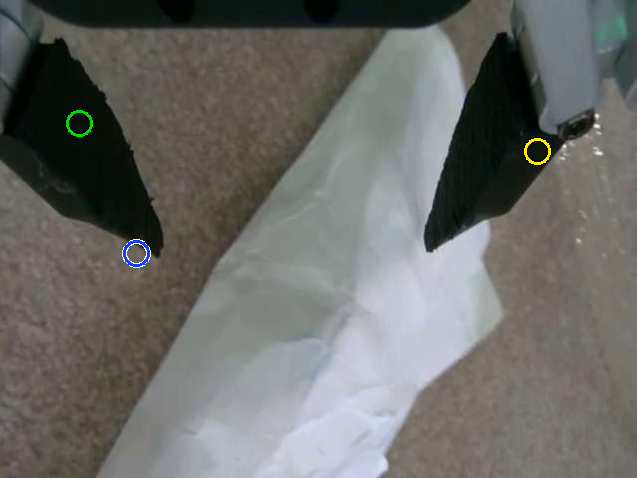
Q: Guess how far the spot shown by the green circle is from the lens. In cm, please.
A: 8.6 centimetres.
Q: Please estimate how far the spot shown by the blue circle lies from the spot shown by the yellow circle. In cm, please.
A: 16.1 centimetres.
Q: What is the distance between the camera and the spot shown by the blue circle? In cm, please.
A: 15.5 centimetres.
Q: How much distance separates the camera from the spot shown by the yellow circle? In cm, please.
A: 7.7 centimetres.
